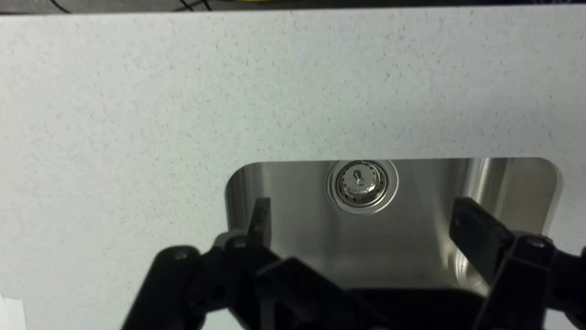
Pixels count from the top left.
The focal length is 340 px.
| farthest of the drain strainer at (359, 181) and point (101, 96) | the drain strainer at (359, 181) |
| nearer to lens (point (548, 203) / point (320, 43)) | point (320, 43) |
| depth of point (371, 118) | 348 mm |
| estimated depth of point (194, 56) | 326 mm |
